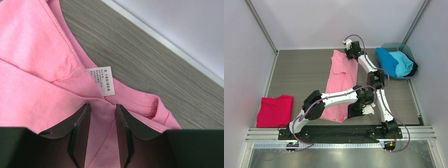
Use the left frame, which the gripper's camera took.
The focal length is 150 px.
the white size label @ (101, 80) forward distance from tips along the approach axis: 24 mm.
